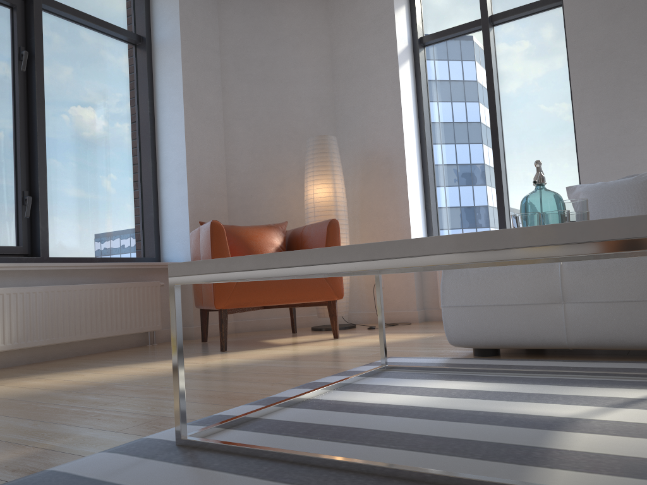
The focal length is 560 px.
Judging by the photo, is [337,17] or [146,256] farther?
[337,17]

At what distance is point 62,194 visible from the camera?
4.00 meters

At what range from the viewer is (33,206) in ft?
12.3

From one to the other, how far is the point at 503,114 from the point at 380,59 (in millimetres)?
1131

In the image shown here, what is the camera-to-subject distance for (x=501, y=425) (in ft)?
4.33

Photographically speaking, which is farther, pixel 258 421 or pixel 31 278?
pixel 31 278

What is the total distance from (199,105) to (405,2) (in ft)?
6.66

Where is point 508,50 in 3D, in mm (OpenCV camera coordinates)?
(1537, -1595, 4660)

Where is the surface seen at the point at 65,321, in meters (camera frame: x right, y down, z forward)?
(-1.60, 0.49, 3.48)

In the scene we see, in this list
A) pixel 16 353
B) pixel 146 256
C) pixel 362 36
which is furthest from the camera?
pixel 362 36

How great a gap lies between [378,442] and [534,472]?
14.0 inches

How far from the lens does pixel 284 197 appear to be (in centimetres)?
486

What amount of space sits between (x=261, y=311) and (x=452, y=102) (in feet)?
8.06

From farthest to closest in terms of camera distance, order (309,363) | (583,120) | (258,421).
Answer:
1. (583,120)
2. (309,363)
3. (258,421)

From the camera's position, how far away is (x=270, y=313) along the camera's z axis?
476 centimetres

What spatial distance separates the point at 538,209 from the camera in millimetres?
1661

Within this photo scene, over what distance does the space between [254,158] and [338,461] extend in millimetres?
3974

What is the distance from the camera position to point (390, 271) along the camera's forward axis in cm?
222

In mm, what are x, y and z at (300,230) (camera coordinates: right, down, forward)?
(-168, -90, 4094)

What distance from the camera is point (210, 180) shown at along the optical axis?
4606 mm

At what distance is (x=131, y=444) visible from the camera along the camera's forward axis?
1.37 meters

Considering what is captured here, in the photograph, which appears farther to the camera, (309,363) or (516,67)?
(516,67)

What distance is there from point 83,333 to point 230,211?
1.63 meters
